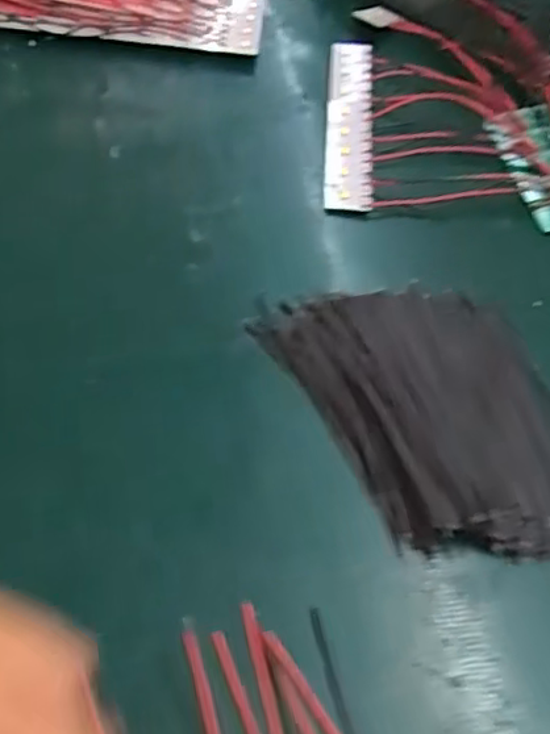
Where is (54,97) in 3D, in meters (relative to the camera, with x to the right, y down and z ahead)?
(-0.128, -0.156, 0.433)

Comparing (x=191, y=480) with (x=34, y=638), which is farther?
(x=191, y=480)

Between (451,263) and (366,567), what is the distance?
16.3cm

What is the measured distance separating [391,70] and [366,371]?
0.784 ft

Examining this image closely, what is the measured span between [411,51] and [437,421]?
0.28 meters

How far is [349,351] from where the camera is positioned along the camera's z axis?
33.5 cm

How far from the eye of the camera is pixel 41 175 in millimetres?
403

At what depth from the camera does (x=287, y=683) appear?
0.885 feet

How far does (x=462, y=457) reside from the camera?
0.30m

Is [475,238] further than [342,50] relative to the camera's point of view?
No

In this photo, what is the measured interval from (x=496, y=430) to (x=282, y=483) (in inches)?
3.50

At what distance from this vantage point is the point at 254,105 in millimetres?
449

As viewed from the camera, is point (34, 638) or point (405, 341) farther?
point (405, 341)

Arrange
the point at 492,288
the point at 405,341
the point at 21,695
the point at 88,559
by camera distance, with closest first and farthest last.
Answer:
the point at 21,695, the point at 88,559, the point at 405,341, the point at 492,288

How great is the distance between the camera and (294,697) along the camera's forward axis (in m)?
0.27

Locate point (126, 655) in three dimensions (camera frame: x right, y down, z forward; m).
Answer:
(-0.050, 0.097, 0.270)

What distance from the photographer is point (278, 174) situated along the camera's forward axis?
1.360 feet

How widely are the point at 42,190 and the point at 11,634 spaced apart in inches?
10.36

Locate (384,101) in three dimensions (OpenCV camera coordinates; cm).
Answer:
(6.6, -15.8, 45.0)

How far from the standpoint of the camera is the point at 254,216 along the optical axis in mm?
396

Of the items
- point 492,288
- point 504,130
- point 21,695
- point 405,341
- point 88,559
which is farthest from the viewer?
point 504,130

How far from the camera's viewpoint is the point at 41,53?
0.46 metres

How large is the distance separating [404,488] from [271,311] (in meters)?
0.10
